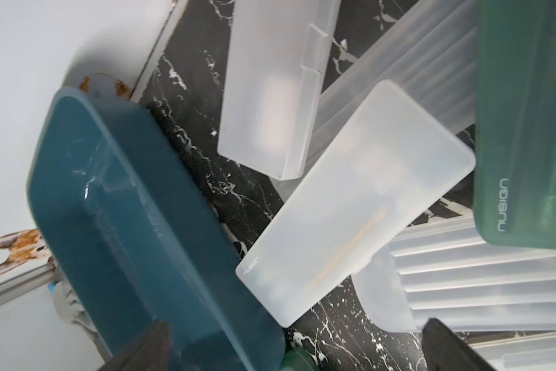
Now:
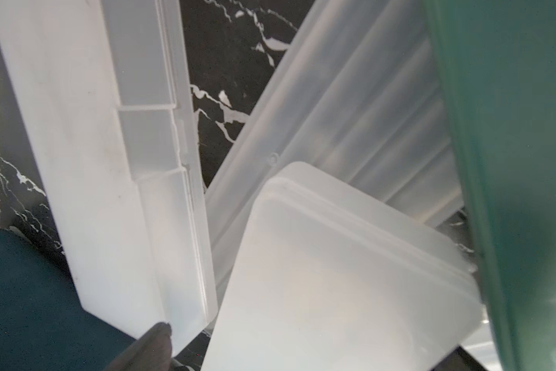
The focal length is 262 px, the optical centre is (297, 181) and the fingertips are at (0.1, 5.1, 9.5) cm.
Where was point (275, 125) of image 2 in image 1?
[371, 67]
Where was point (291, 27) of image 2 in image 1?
[400, 10]
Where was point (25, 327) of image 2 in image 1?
[158, 167]
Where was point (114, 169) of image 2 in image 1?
[295, 55]
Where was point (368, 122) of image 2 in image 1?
[426, 73]
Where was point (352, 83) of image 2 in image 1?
[425, 47]
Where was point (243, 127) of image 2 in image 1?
[352, 64]
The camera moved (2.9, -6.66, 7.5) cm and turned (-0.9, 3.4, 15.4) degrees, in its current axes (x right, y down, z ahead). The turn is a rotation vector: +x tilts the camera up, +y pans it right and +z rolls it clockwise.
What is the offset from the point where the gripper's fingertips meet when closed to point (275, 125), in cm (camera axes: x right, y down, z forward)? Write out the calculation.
Match in image 1: (371, 67)
Lens distortion: small, but non-square pixels can throw off triangulation
Depth by eye ≈ 10.5 cm
Right of the camera = (x - centre x) × depth / focal length = (275 - 297) × 10.5 / 262 = -0.9 cm
Down from the camera = (y - centre y) × depth / focal length = (125 - 181) × 10.5 / 262 = -2.2 cm
From the fingertips = (right, down, depth) - fingertips = (-0.9, -2.2, 10.5) - (0.1, 5.1, 9.5) = (-1.0, -7.3, 1.0) cm
Would the fingertips close on that exact spot? no
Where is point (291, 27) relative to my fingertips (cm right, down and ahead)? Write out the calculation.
Match in image 1: (400, 10)
Lens distortion: small, but non-square pixels can throw off triangulation
Depth by eye ≈ 9.4 cm
Right of the camera ≈ -0.2 cm
Down from the camera ≈ -5.2 cm
From the fingertips = (right, down, depth) - fingertips = (-0.2, -5.2, 9.4) - (0.1, 5.1, 9.5) = (-0.3, -10.3, -0.1) cm
Would the fingertips close on that exact spot? no
